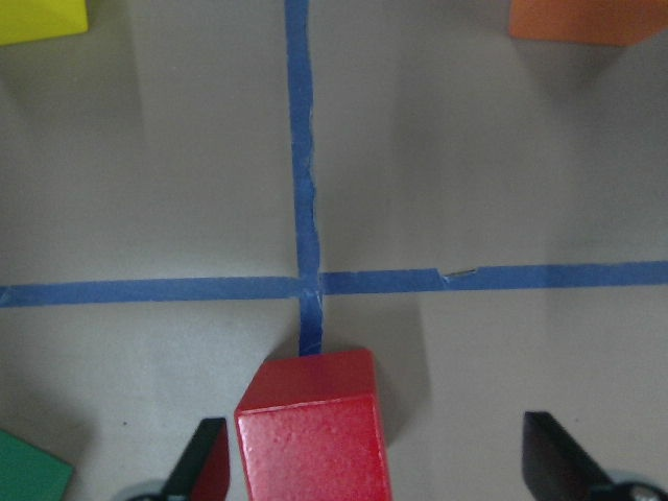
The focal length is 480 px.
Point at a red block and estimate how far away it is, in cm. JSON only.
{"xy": [307, 416], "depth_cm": 16.4}
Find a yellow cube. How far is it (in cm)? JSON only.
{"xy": [26, 20], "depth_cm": 17.8}
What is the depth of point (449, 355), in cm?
20.7
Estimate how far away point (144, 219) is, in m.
0.21
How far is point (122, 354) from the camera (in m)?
0.21
